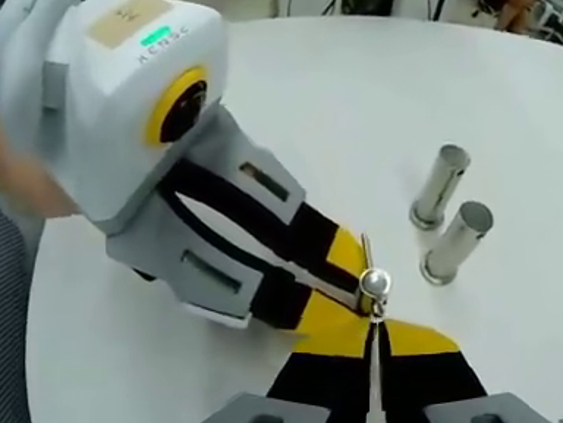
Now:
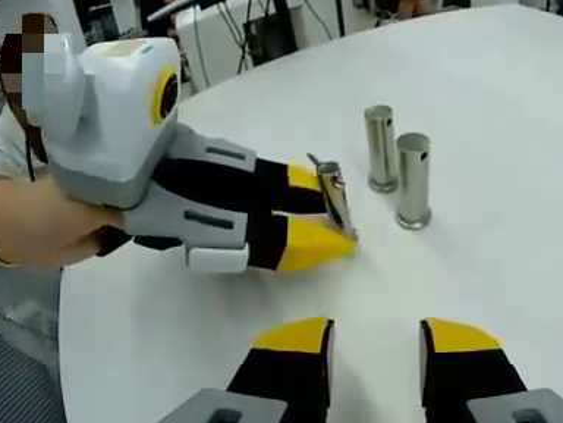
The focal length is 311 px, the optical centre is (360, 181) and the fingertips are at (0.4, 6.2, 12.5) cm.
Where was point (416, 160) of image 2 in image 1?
[470, 236]
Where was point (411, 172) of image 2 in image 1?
[459, 242]
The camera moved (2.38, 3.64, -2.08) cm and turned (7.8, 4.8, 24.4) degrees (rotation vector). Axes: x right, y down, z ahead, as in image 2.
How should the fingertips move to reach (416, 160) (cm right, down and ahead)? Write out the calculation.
Same point in image 1: (470, 236)
Lens distortion: small
Corrected for the turn = (470, 236) rotated by (-7.8, -4.8, -24.4) degrees = (466, 232)
Parallax in y = 232 - 160 = 72 px
Pixels from centre = 232 - 181 = 51 px
Depth = (focal length * move down - pixels from centre * move ahead) / parallax = (311 * 3.64 - 51 * (-2.08)) / 72 = (1132.04 - (-106.08)) / 72 = 1238.12 / 72 = 17.2 cm
Right of the camera = (x - centre x) * depth / focal length = (416 - 360) * 17.2 / 311 = 3.1 cm
Down from the camera = (y - centre y) * depth / focal length = (160 - 181) * 17.2 / 311 = -1.2 cm
Offset = (right, down, depth) - fingertips = (3.1, -1.2, 17.2) - (0.4, 6.2, 12.5) = (2.7, -7.4, 4.7) cm
Is that point where the fingertips would close? no
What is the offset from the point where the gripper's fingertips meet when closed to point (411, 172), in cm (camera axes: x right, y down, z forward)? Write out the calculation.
Same point in image 1: (459, 242)
Lens distortion: small
Corrected for the turn = (459, 242) rotated by (-7.8, -4.8, -24.4) degrees = (459, 242)
Parallax in y = 242 - 172 = 70 px
Pixels from centre = 242 - 181 = 61 px
Depth = (focal length * move down - pixels from centre * move ahead) / parallax = (311 * 3.64 - 61 * (-2.08)) / 70 = (1132.04 - (-126.88)) / 70 = 1258.92 / 70 = 18.0 cm
Right of the camera = (x - centre x) * depth / focal length = (411 - 360) * 18.0 / 311 = 3.0 cm
Down from the camera = (y - centre y) * depth / focal length = (172 - 181) * 18.0 / 311 = -0.5 cm
Offset = (right, down, depth) - fingertips = (3.0, -0.5, 18.0) - (0.4, 6.2, 12.5) = (2.6, -6.7, 5.5) cm
Is that point where the fingertips would close? no
